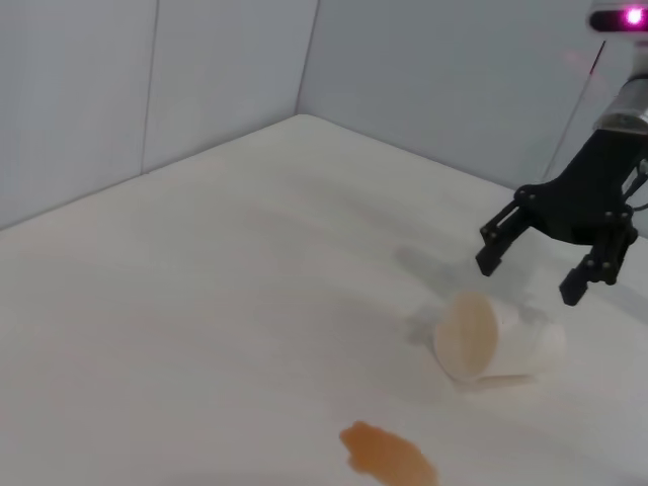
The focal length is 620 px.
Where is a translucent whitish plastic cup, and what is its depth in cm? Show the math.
Pixel: (482, 338)
Endpoints: (438, 324), (550, 369)
Span in pixels = sqrt((550 - 438)**2 + (369 - 324)**2) = 121 px
Actual span ~ 10.1 cm
Depth = focal length * actual span / span in pixels = 620 * 10.1 / 121 = 51.8 cm
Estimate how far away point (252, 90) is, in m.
0.81
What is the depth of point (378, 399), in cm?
44.8
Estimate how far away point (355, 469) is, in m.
0.39
